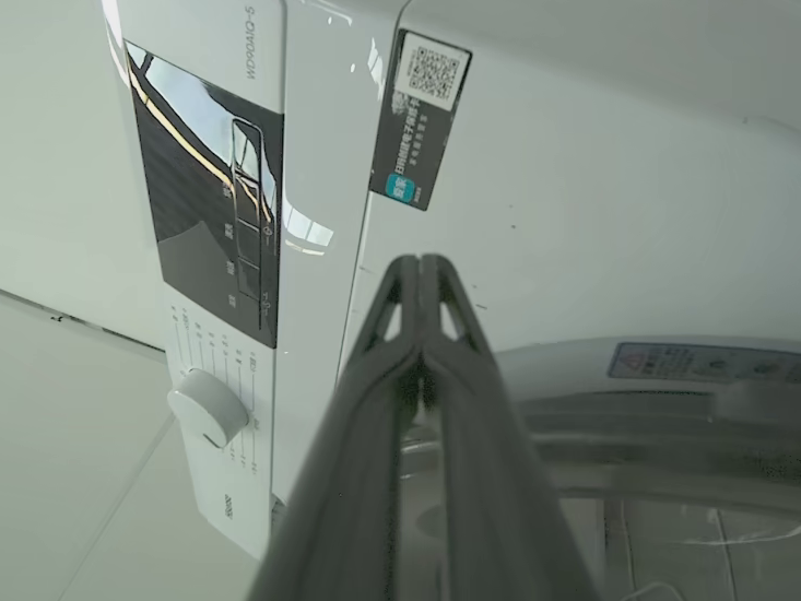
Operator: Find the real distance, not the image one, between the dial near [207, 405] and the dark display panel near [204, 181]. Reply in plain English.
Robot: A straight line from the dial near [207, 405] to the dark display panel near [204, 181] would be 17.5 cm long.
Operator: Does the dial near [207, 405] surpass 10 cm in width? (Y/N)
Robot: N
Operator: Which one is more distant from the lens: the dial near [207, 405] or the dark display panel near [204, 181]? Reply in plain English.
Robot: When the dial near [207, 405] and the dark display panel near [204, 181] are compared by camera distance, the farther is the dial.
